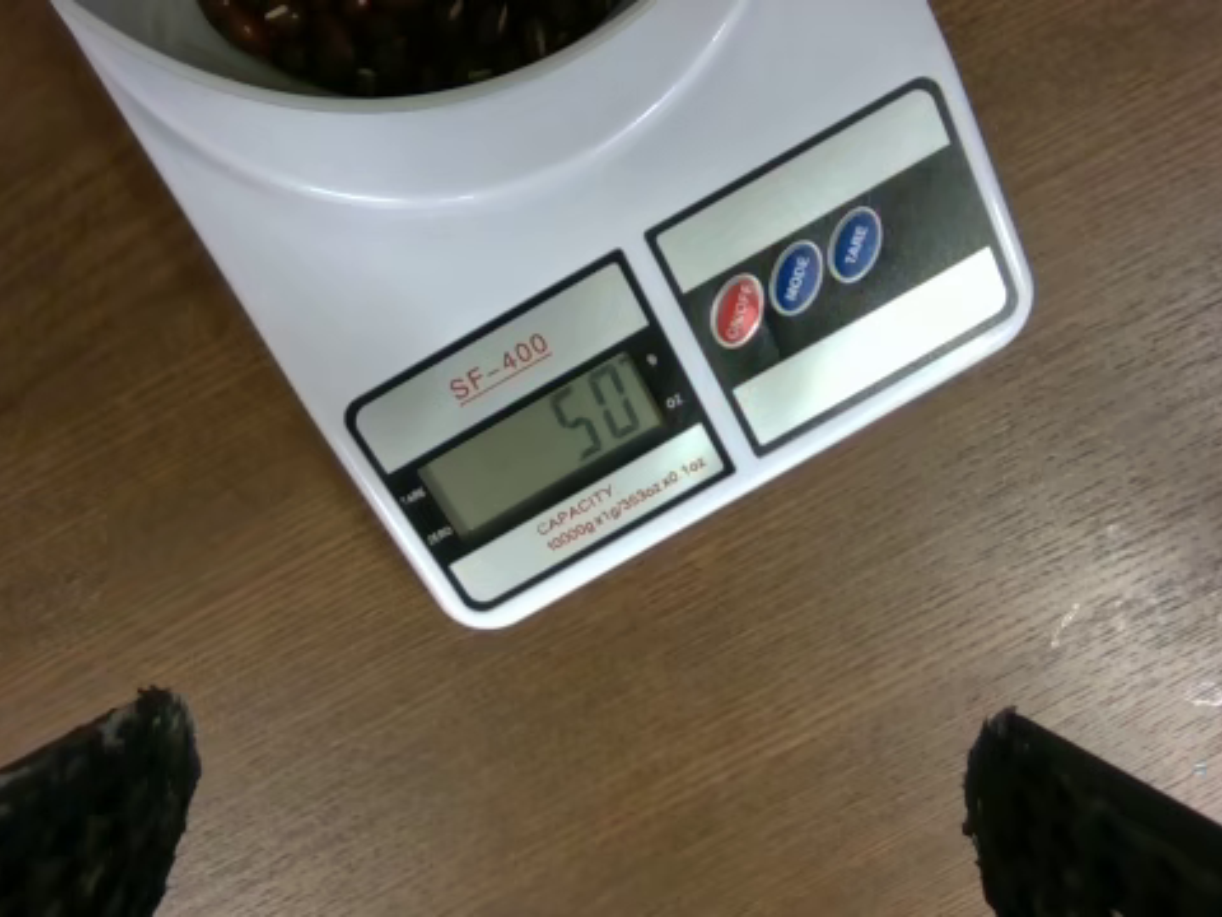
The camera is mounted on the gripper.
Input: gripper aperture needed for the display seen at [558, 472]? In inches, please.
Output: 0.7 inches.
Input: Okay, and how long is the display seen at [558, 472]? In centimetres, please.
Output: 5.1 centimetres.
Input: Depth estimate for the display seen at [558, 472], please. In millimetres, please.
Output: 183 millimetres.
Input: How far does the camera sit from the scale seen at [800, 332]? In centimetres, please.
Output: 18.1 centimetres.
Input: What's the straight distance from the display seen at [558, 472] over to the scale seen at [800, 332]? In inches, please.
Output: 2.4 inches.
